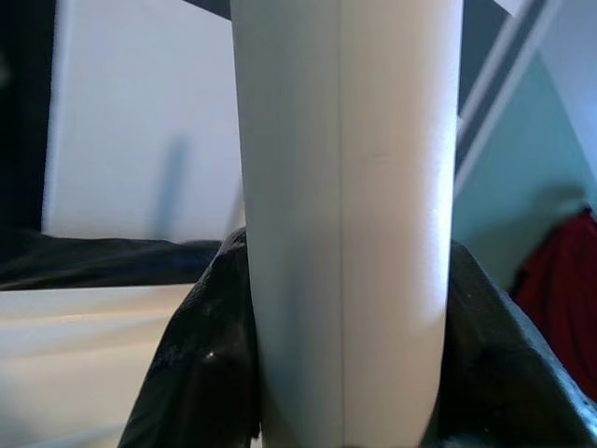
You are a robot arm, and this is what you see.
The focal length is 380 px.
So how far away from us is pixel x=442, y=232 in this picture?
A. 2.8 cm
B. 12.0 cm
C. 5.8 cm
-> C.
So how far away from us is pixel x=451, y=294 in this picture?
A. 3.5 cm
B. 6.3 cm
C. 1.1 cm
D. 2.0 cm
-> B.
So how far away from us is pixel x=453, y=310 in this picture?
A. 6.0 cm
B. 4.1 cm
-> A.
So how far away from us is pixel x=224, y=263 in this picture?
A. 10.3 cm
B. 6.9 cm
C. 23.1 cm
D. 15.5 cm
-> B.
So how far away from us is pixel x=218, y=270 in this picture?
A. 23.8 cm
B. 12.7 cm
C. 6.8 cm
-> C.
